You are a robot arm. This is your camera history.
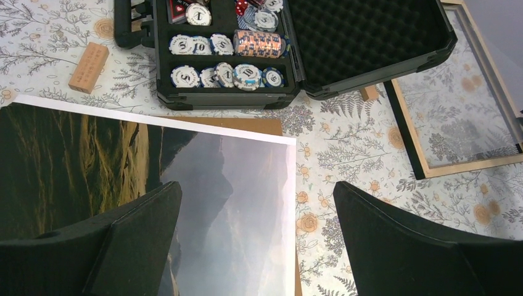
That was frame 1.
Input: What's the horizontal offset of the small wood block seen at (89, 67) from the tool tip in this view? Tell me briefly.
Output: It comes to 241 mm to the left.
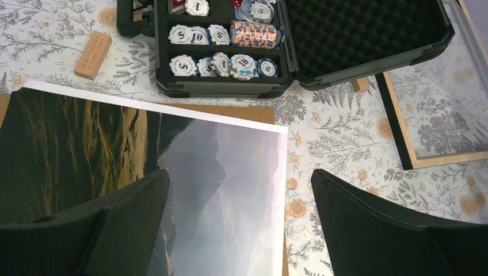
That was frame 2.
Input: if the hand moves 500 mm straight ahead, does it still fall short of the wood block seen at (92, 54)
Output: No
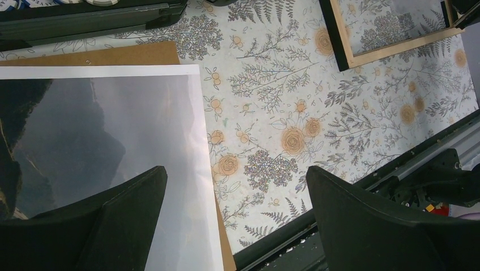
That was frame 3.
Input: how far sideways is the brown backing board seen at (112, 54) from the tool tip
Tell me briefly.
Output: Probably 142 mm to the left.
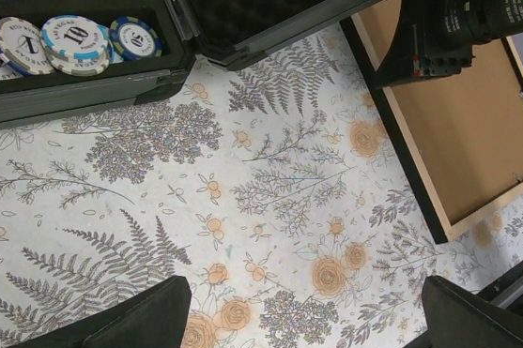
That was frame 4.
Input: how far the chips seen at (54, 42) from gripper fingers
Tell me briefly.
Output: Roughly 259 mm.
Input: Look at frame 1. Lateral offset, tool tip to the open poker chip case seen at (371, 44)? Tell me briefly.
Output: For the open poker chip case seen at (371, 44): 164 mm to the right.
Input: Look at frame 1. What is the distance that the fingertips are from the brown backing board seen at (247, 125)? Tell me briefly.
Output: About 276 mm from the brown backing board seen at (247, 125).
